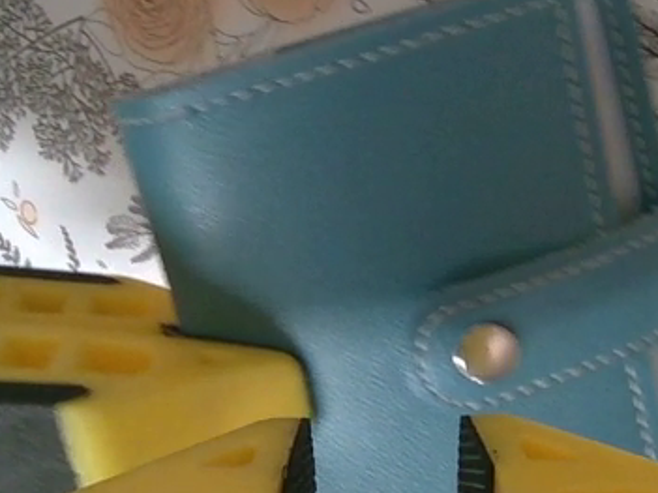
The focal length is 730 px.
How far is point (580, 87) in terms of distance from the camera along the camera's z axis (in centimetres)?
10.3

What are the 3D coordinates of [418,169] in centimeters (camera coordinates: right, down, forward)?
(1.3, -1.1, 10.4)

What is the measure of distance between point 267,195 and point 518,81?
4.0 cm

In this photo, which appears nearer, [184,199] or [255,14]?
[184,199]

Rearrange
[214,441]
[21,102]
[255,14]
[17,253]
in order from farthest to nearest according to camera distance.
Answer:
[17,253] → [21,102] → [255,14] → [214,441]

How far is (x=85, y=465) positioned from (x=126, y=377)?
1.3 cm

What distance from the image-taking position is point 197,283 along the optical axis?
114 mm

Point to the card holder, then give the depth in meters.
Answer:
[392, 171], 0.104 meters

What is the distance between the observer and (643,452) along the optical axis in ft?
0.396

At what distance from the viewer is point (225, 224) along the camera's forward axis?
0.355 feet

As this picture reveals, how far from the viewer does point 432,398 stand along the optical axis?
4.59 inches

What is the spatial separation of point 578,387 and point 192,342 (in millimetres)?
61

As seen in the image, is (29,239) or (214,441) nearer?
(214,441)

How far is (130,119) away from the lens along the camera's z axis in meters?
0.104

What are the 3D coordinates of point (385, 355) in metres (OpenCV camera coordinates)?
(0.009, 0.017, 0.115)

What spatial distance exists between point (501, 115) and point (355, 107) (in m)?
0.021

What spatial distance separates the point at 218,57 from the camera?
17.4cm

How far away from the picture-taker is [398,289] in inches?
4.37
